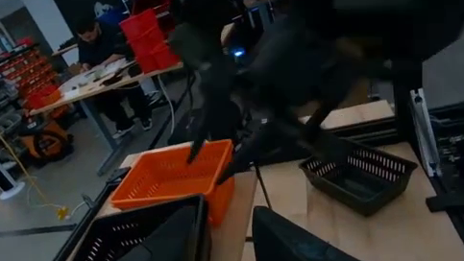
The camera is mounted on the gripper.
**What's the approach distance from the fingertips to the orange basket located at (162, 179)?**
35.9 cm

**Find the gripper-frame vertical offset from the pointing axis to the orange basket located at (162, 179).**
down by 12.9 cm

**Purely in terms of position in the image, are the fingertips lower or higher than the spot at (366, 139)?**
lower

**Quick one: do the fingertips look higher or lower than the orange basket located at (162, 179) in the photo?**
lower

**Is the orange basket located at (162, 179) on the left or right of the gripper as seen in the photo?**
left

